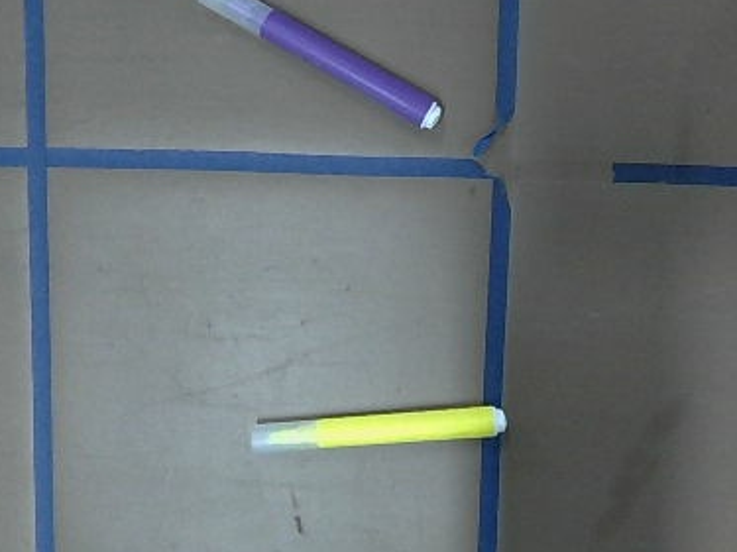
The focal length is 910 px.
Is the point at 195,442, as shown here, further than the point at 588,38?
Yes

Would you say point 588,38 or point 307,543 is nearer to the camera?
point 588,38

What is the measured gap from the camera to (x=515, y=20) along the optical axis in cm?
44.9

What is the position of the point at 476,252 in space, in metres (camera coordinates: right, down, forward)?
(0.056, -0.012, 0.468)

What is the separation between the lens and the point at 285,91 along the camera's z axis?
0.465 metres

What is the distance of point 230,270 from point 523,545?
0.704 ft

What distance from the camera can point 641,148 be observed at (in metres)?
0.452

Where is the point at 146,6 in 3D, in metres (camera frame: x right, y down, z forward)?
(-0.112, -0.136, 0.466)

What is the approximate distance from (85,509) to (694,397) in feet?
1.090

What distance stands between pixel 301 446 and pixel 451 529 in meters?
0.092

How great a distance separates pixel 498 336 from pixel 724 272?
121 millimetres

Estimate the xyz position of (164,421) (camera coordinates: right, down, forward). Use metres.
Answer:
(-0.109, 0.078, 0.496)

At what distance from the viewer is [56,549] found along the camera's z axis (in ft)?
1.681

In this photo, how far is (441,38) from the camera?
0.454 meters

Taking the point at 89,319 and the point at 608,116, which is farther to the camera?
the point at 89,319

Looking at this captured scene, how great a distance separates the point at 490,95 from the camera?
1.495 feet

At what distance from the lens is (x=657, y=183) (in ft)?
1.489

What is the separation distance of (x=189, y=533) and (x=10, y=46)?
272mm

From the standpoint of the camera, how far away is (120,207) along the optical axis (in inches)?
18.97

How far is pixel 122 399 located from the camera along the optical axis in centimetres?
49.6

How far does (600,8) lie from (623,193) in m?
0.093
